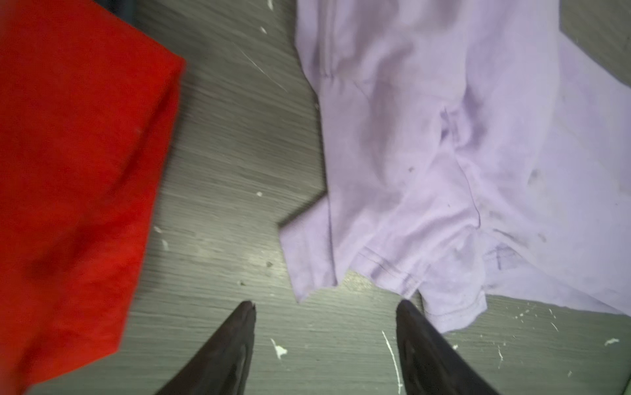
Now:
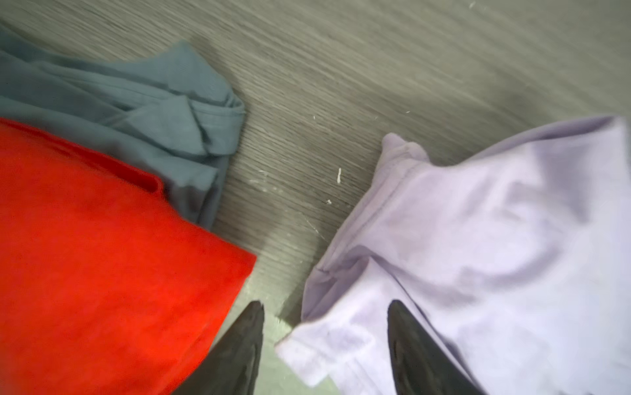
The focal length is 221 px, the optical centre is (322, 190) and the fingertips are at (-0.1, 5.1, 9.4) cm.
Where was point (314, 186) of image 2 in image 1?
[244, 11]
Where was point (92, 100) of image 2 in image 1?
out of view
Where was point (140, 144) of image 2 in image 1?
out of view
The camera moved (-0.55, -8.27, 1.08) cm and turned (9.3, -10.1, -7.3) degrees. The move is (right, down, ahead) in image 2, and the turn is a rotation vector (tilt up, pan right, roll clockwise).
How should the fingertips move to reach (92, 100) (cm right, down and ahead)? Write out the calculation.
Same point in image 1: out of view, so can't triangulate
Depth ≈ 12.0 cm
Right of the camera ≈ -12.6 cm
Down from the camera ≈ -4.5 cm
Offset = (right, down, depth) - fingertips = (-12.6, -4.5, 12.0) - (-0.1, 5.1, 9.4) = (-12.5, -9.6, 2.6) cm
Between the fingers? no
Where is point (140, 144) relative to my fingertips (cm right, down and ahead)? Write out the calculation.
Same point in image 1: out of view, so can't triangulate
Depth ≈ 11.4 cm
Right of the camera ≈ -9.4 cm
Down from the camera ≈ -2.2 cm
Offset = (right, down, depth) - fingertips = (-9.4, -2.2, 11.4) - (-0.1, 5.1, 9.4) = (-9.3, -7.3, 2.0) cm
Between the fingers? no
